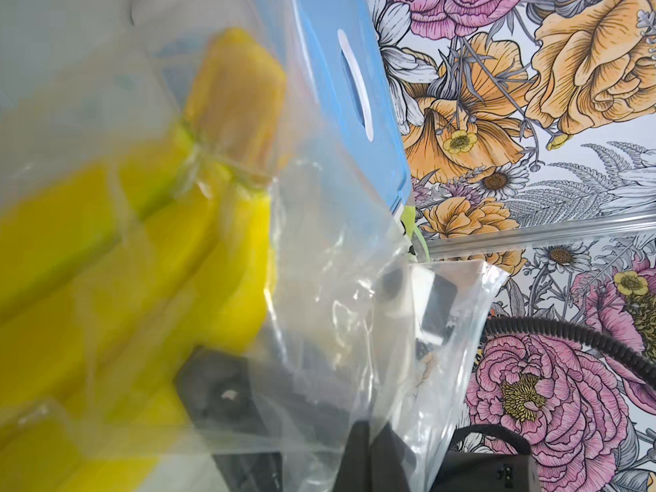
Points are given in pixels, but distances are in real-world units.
The segment joining point x=501, y=404 and point x=391, y=25 has a length of 754 millimeters.
The range from the camera to point x=501, y=404 is 719 millimeters.
Point x=476, y=6 sits 450 millimeters from the camera.
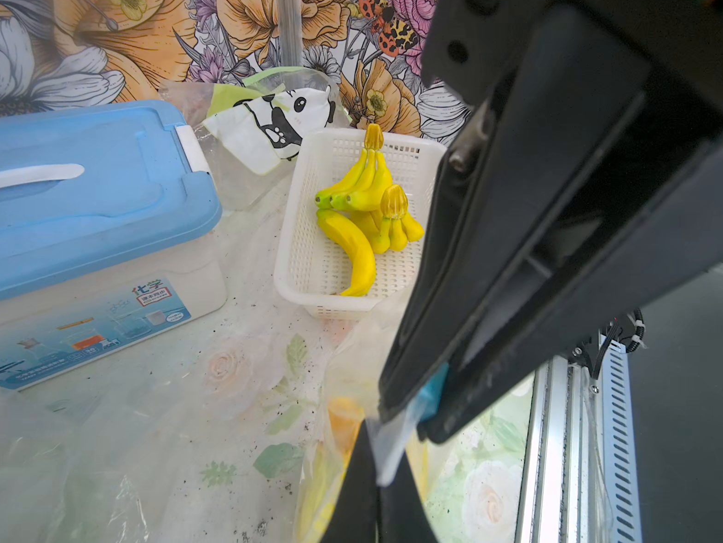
The segment joining the white basket located at x=312, y=276 and point x=219, y=288 has a length of 134 millimeters.
The range from the camera to the white basket located at x=312, y=276 is 500 millimeters.
Point x=701, y=449 sits 391 millimeters from the camera.
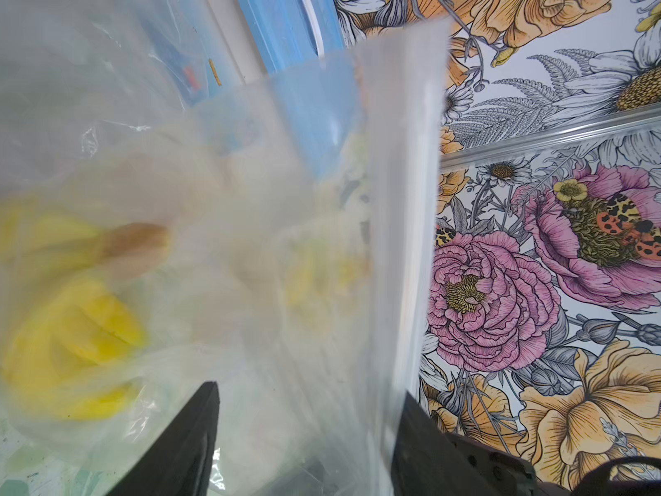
The segment joining point x=206, y=379 and point x=473, y=318 has a length of 717 millimeters.
The range from the camera to point x=596, y=25 is 545 millimeters.
Point x=80, y=42 sits 261 millimeters from the camera.
